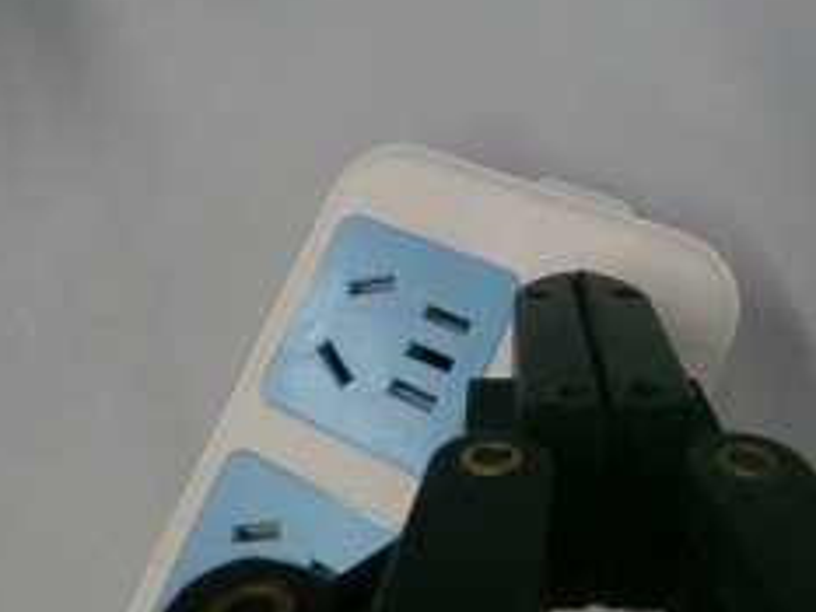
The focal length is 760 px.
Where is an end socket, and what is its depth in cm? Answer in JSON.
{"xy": [386, 344], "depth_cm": 12.0}
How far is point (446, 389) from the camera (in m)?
0.116
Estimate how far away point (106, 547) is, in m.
0.156
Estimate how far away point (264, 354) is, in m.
0.126
